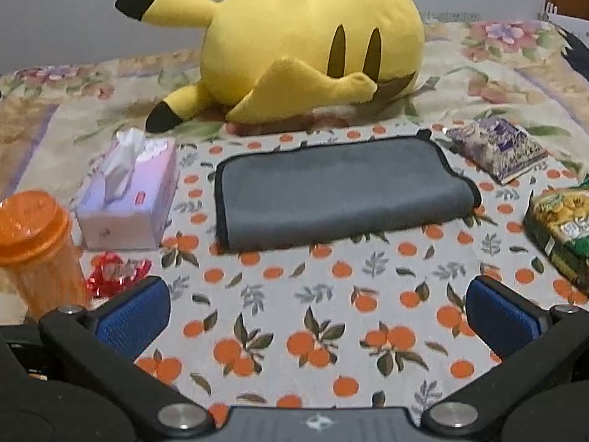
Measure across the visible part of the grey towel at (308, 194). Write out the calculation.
True span ≈ 30.5 cm
Edges: (217, 207), (459, 175)
Span in the image = √((459 − 217)² + (207 − 175)²) = 244 px
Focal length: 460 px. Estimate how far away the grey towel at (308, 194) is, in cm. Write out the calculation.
Depth = focal length × true span ÷ span in the image = 460 × 30.5 ÷ 244 = 57.5 cm
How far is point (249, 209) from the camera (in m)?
0.527
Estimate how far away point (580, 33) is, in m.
1.629
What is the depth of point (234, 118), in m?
0.753
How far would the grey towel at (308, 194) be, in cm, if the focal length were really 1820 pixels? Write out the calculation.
Depth = focal length × true span ÷ span in the image = 1820 × 30.5 ÷ 244 = 227.5 cm
